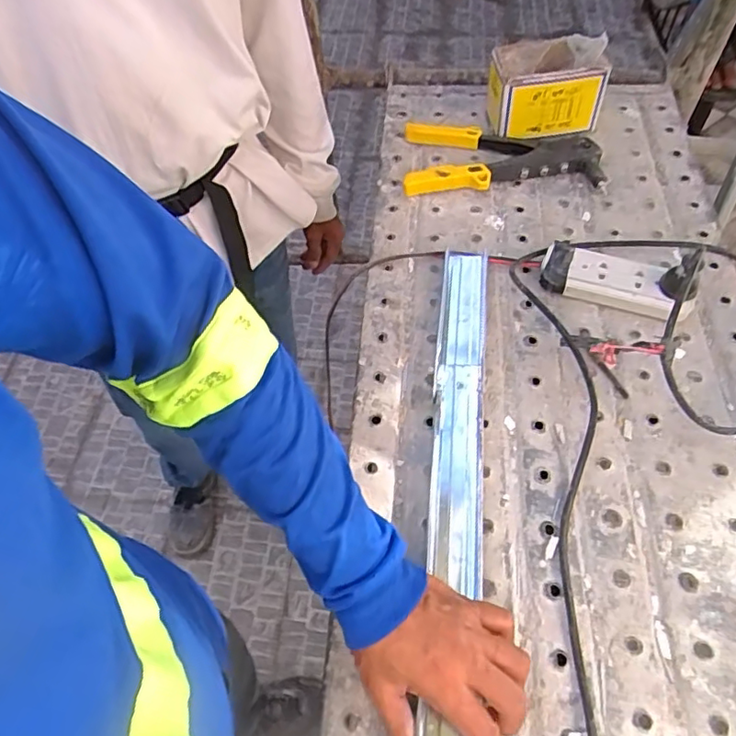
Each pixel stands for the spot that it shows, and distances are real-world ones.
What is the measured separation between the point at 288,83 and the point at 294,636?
110.0cm

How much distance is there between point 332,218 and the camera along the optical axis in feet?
2.95

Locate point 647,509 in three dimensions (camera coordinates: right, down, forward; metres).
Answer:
(0.243, 0.123, 0.494)

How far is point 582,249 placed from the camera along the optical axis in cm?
64.1

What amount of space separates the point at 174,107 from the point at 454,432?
0.45m

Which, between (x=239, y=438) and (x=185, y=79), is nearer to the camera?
(x=239, y=438)

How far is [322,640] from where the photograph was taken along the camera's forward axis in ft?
4.13

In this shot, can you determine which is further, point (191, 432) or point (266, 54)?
point (266, 54)

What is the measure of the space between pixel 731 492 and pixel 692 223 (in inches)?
13.46

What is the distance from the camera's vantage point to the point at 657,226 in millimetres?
674

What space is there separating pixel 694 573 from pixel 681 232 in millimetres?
398

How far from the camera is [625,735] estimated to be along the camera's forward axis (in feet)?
1.34

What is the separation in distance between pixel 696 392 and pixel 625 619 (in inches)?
9.41

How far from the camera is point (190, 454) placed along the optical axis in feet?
3.56

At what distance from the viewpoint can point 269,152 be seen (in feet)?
2.69

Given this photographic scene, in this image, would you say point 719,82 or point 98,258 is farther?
point 719,82

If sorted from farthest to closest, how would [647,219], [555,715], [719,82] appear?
[719,82] > [647,219] > [555,715]

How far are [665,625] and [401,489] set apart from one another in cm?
23.5

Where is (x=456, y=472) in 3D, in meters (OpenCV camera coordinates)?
(0.079, 0.094, 0.513)

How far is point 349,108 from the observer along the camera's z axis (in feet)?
7.86

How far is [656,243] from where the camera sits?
0.66m

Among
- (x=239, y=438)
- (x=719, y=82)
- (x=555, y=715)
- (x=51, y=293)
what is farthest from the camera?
(x=719, y=82)

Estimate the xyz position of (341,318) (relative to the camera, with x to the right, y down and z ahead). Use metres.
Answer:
(-0.082, -0.155, 1.783)
